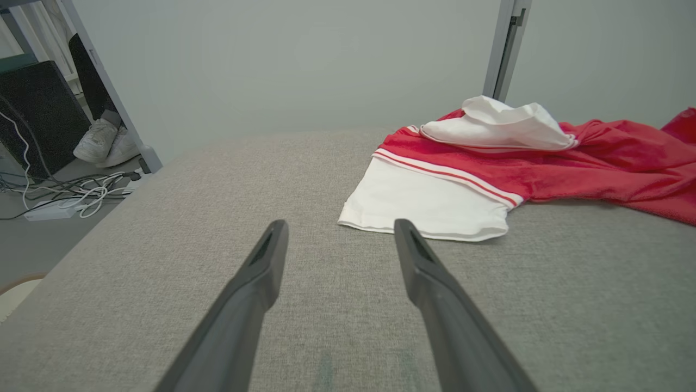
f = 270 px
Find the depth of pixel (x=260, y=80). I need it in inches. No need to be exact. 26 in or so.
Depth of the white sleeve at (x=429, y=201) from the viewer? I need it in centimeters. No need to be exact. About 25 cm from the camera.
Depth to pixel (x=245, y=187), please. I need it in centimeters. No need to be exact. 31 cm from the camera.
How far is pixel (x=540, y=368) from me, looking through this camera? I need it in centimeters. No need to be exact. Somewhere near 14 cm.
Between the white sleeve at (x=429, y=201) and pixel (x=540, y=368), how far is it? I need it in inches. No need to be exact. About 5 in apart.
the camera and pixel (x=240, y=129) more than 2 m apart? No
